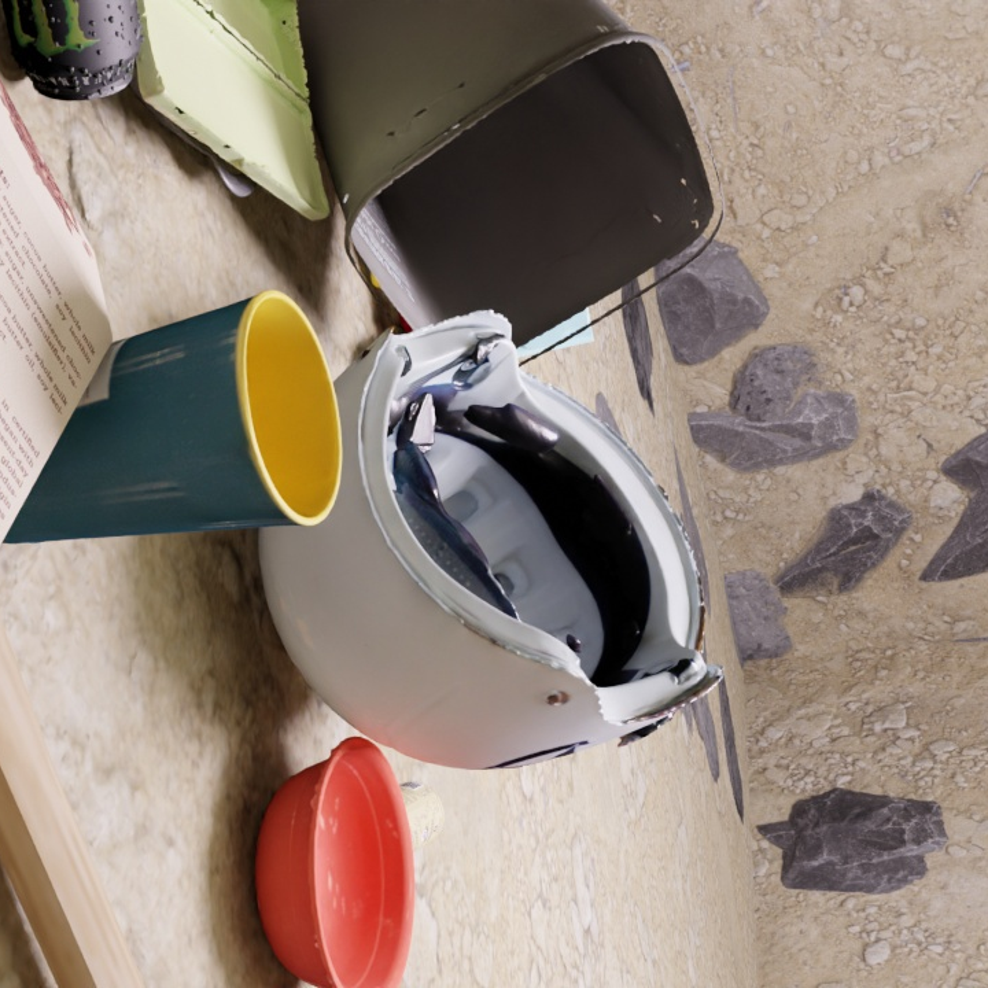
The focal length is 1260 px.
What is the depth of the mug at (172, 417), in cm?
43.4
